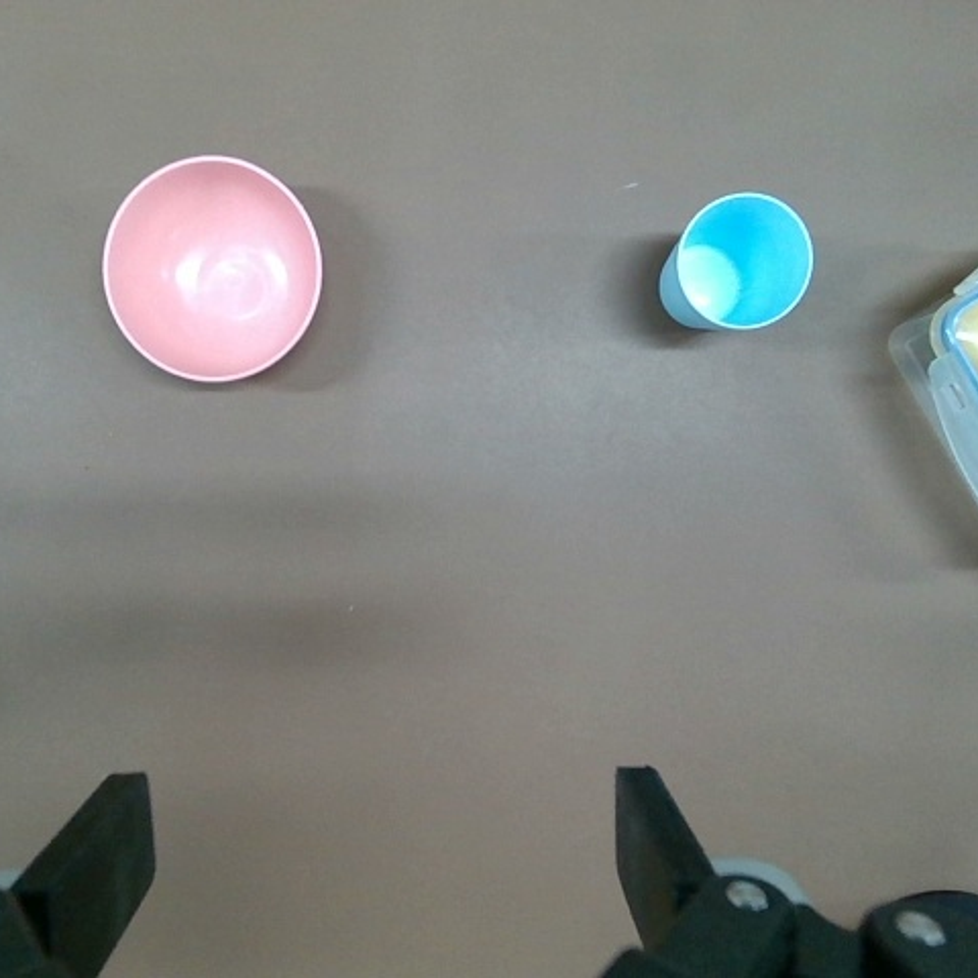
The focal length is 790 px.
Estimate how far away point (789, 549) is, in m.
0.54
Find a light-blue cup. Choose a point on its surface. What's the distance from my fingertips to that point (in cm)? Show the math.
Where the fingertips would meet: pixel (386, 779), depth: about 16.4 cm
Light-blue cup: pixel (740, 269), depth: about 50.9 cm
Ahead = object depth - fingertip depth = 50.9 - 16.4 = 34.5 cm
Right of the fingertips: about 20.7 cm
Down from the fingertips: about -20.4 cm
Distance = sqrt(ahead^2 + right^2 + down^2) = sqrt(34.5^2 + 20.7^2 + (-20.4)^2) = 45.1 cm
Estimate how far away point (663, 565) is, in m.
0.54
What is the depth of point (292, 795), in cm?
55.7
